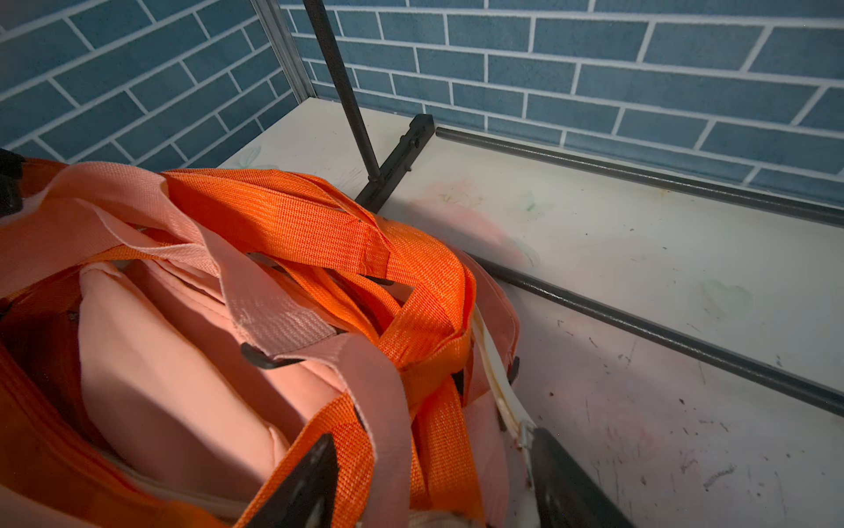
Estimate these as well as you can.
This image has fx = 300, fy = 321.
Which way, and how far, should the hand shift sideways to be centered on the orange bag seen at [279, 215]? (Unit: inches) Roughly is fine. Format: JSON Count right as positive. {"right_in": -4}
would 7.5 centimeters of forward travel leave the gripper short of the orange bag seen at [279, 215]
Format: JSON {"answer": true}
